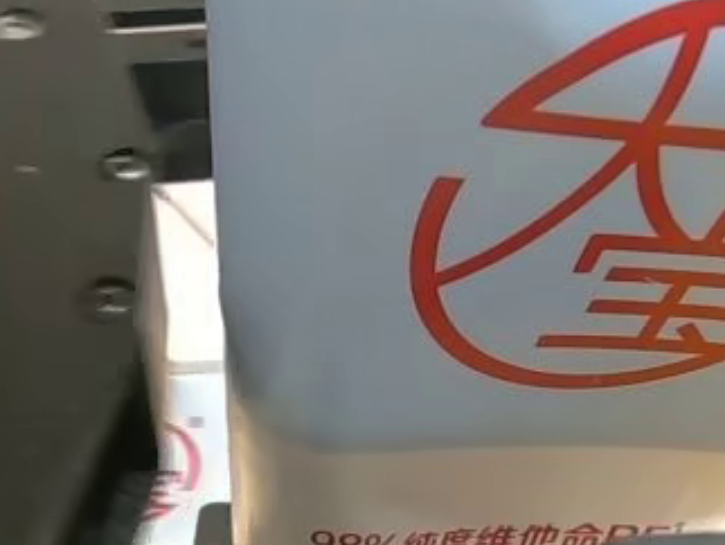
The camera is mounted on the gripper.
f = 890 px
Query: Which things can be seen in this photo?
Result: A pale package with red printing, a dark panel with screws, and a white object with pink-red markings are in view.
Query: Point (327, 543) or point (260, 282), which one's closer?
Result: Point (260, 282).
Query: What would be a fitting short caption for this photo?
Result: Close-up of a pale package with a red emblem
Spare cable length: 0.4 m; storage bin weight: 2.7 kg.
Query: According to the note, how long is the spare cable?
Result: The spare cable is 0.4 m long.
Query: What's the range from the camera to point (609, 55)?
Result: 0.086 metres.
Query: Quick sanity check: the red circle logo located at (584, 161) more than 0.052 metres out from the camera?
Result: Yep.
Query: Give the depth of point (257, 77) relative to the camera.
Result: 0.090 metres.
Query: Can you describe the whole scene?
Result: A pale package with a large red-orange emblem and Chinese lettering fills most of the view. On the left is a dark grey surface with shiny screw heads, and between the two there is a brightly lit white object with some pink-red printing.
